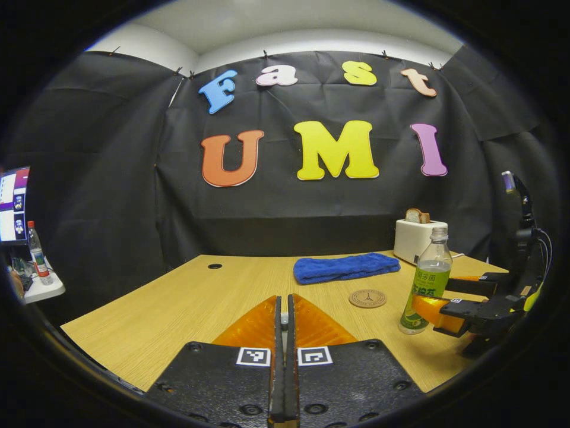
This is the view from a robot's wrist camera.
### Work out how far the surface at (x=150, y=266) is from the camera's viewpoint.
Looking through the camera, the surface at (x=150, y=266) is about 0.714 metres away.

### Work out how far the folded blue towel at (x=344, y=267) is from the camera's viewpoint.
Looking through the camera, the folded blue towel at (x=344, y=267) is about 0.504 metres away.

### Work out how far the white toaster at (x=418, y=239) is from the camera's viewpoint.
Looking through the camera, the white toaster at (x=418, y=239) is about 0.484 metres away.

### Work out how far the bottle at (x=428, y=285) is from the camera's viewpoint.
Looking through the camera, the bottle at (x=428, y=285) is about 0.181 metres away.

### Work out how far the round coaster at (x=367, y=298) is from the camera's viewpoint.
Looking through the camera, the round coaster at (x=367, y=298) is about 0.358 metres away.

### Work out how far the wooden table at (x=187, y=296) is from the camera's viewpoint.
Looking through the camera, the wooden table at (x=187, y=296) is about 0.385 metres away.

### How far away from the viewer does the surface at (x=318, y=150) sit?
Measured from the camera, the surface at (x=318, y=150) is 0.741 metres away.

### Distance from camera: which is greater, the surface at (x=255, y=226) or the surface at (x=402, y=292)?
Given the surface at (x=255, y=226) and the surface at (x=402, y=292), the farther one from the lens is the surface at (x=255, y=226).

